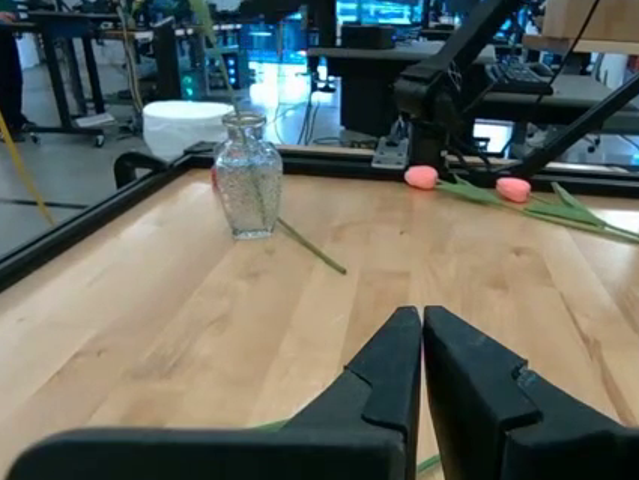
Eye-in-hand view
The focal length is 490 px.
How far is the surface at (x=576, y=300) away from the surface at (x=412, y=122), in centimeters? Around 38.4 centimeters.
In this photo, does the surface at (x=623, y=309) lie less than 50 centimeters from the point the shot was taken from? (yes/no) yes
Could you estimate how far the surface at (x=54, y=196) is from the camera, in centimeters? 324.7 centimeters or so.
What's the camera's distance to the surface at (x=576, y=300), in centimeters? Its depth is about 42.4 centimeters.
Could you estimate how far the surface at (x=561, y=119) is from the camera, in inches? Roughly 44.5 inches from the viewpoint.
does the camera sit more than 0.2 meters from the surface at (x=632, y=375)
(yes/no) yes
